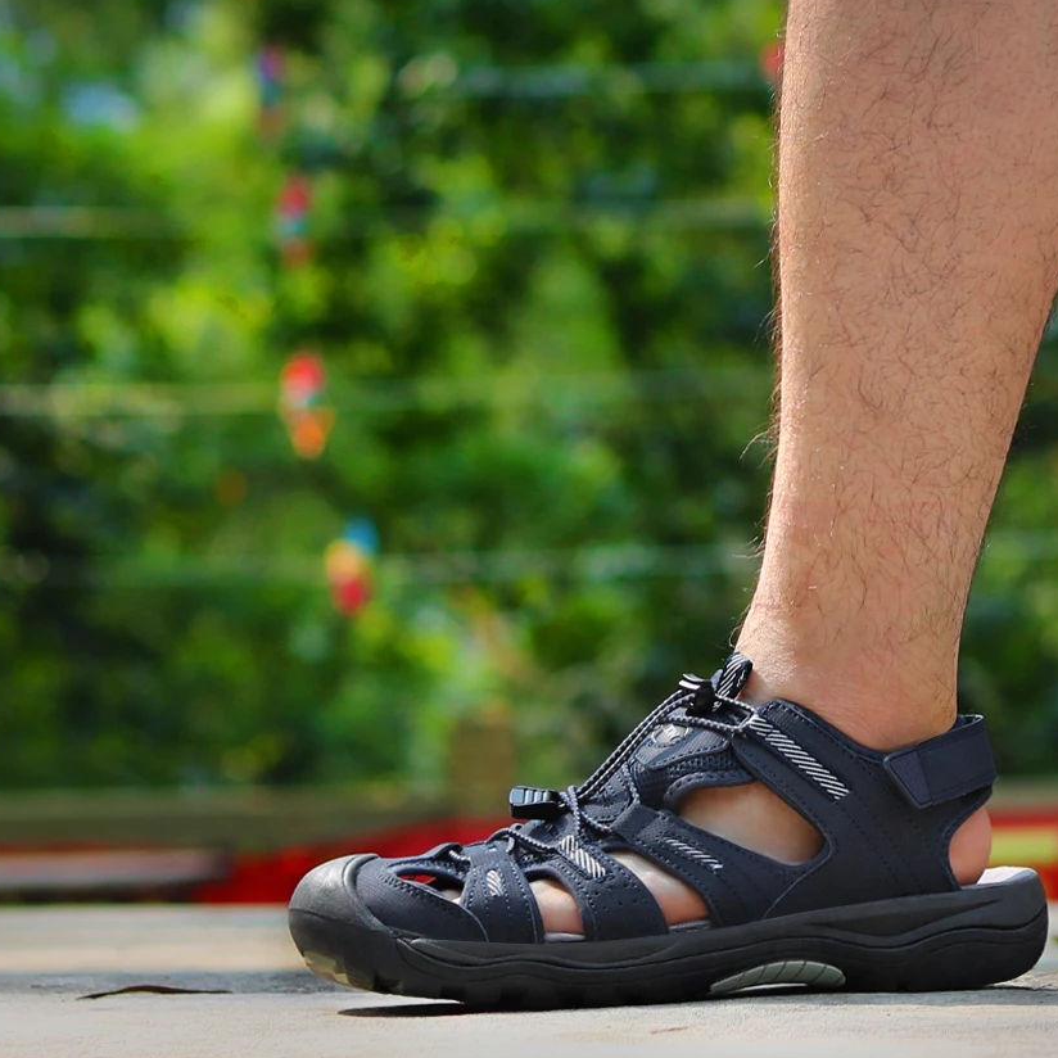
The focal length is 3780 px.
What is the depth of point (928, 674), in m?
1.52
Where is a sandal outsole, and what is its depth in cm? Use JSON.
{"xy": [683, 957], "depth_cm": 149.5}
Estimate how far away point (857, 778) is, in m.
1.51
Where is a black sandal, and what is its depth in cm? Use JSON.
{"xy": [745, 891], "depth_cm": 150.2}
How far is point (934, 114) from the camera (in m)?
1.52
